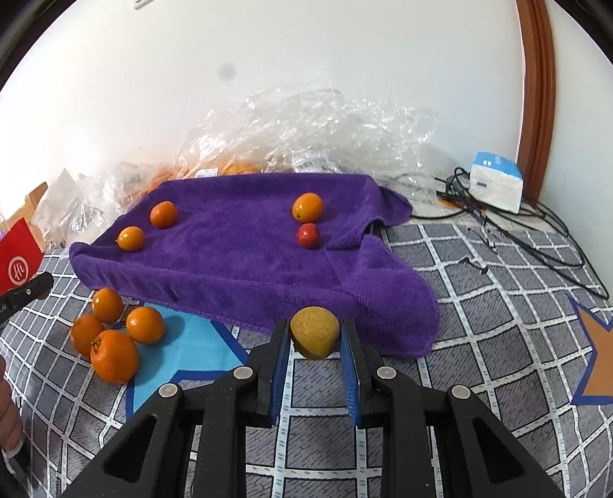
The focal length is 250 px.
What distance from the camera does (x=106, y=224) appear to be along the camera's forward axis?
12.64 inches

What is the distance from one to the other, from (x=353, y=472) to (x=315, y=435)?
30 millimetres

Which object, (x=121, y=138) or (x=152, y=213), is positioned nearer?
(x=152, y=213)

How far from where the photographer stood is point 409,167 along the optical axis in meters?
0.354

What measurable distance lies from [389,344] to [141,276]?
20.3 centimetres

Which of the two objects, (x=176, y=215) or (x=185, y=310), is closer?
(x=185, y=310)

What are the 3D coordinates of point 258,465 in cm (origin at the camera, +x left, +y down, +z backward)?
(2.7, 11.4, -9.2)

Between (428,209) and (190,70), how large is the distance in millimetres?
505

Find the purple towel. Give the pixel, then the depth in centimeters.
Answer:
[237,254], 23.8 centimeters

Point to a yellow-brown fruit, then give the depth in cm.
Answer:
(314, 337), 10.2 cm

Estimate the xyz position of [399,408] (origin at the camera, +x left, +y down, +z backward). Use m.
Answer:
(-0.026, 0.044, -0.055)

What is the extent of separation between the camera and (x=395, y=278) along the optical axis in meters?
0.144

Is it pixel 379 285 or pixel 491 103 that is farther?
pixel 491 103

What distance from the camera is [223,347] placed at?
159 mm

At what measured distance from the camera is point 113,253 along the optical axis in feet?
0.797

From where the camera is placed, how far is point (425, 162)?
34.7 cm

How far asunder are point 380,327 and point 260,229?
0.578ft

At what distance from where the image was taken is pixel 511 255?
8.08 inches

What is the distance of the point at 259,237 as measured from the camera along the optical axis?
257mm
